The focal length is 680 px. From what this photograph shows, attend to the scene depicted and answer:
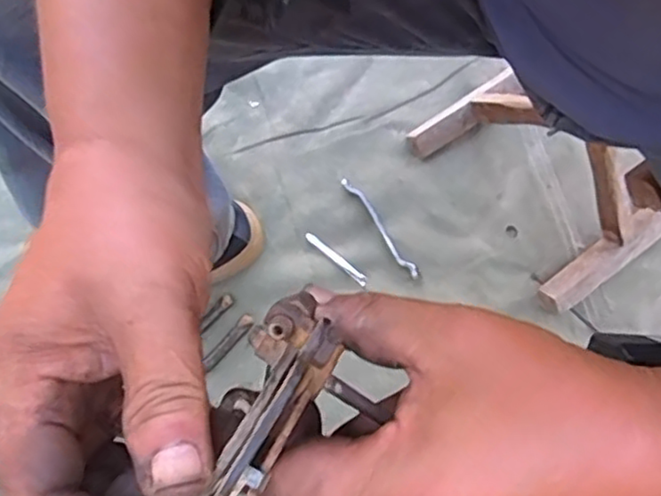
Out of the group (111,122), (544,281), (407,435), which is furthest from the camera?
(544,281)

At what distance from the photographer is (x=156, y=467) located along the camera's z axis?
184 mm

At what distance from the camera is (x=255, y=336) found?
0.225 m

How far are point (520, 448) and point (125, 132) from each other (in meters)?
0.159

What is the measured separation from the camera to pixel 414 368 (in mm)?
221

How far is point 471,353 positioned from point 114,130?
5.35 inches

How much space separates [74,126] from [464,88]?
0.638m

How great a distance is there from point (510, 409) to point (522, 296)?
0.551m

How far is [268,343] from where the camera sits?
0.224 metres

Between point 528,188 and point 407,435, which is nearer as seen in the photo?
point 407,435

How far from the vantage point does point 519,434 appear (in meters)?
0.199

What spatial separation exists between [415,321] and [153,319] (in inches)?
3.32

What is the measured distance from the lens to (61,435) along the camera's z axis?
0.685 feet

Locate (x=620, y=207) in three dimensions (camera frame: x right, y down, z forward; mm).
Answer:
(306, -42, 709)

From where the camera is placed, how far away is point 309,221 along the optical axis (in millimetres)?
759

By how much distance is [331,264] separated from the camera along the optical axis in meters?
0.745

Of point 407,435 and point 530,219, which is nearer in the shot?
point 407,435

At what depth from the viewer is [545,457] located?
0.198 metres

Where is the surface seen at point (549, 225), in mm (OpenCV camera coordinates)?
(249, -25, 767)

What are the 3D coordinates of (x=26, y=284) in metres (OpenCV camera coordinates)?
(-0.096, 0.012, 0.214)

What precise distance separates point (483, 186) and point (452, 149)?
0.057 meters

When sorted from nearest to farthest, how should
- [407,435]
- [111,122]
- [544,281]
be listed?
[407,435]
[111,122]
[544,281]

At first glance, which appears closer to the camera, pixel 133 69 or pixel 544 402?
pixel 544 402
